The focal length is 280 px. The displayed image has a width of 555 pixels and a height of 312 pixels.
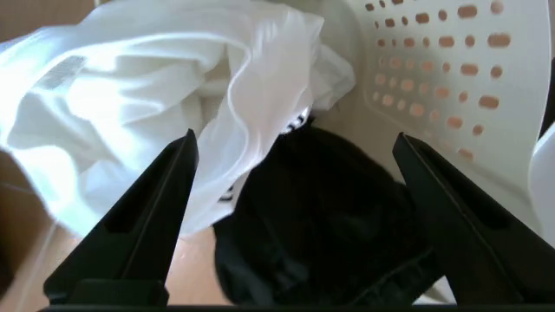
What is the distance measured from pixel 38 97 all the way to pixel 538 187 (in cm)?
42.7

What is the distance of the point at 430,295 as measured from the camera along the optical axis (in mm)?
283

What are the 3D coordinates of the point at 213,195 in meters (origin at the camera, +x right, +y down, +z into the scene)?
(-0.049, 0.031, 0.221)

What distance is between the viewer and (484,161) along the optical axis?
1.061 feet

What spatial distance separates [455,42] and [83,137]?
0.412 metres

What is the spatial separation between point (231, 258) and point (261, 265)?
2.8 cm

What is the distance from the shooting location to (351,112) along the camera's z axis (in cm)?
49.7

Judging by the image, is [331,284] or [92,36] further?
[331,284]

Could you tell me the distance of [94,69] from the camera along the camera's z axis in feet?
0.548

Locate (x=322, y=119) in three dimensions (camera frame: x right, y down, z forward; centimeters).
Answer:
(7.6, -6.1, 46.7)

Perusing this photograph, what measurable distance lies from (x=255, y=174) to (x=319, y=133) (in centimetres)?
12.5

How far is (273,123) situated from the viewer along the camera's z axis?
0.236 m

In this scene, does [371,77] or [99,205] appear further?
[371,77]

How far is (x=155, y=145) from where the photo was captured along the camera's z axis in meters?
0.211

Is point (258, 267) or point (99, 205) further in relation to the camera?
point (258, 267)

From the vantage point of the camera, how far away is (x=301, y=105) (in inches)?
11.01

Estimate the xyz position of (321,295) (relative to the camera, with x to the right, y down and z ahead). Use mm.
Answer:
(40, 126, 254)

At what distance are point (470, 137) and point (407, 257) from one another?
18.4 cm

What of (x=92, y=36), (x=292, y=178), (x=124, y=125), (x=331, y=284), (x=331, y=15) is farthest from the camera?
(x=331, y=15)

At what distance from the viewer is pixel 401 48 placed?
443 millimetres

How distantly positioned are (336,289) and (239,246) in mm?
95

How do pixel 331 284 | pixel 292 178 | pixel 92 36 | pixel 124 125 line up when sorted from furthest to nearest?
1. pixel 292 178
2. pixel 331 284
3. pixel 124 125
4. pixel 92 36

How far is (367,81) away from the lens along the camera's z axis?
20.07 inches
